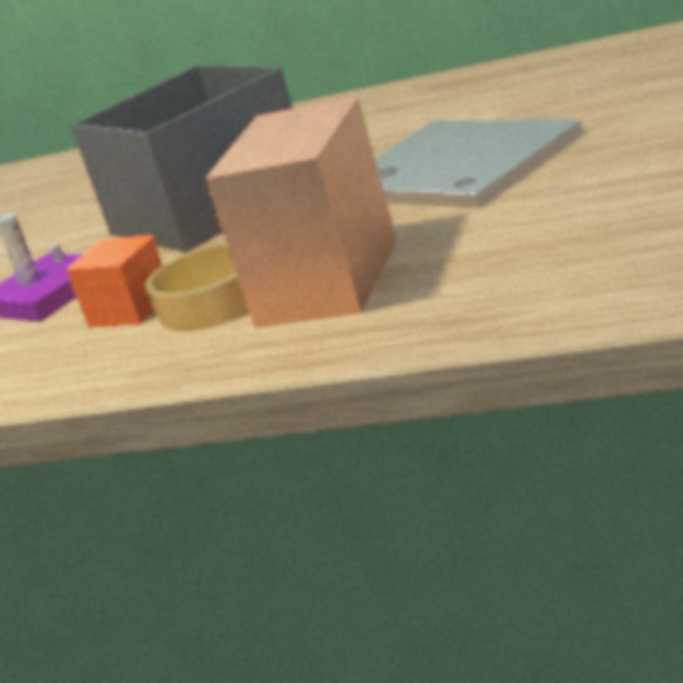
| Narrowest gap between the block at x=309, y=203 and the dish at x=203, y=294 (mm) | 5 |
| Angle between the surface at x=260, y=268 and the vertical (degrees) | 0 |
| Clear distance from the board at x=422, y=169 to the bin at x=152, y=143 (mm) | 40 |
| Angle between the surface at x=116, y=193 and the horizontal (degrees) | 90 |
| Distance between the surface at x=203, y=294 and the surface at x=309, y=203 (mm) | 95 |
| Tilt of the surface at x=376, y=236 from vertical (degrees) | 0 |
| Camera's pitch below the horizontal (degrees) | 25 |
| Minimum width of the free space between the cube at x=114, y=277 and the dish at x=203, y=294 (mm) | 5 |
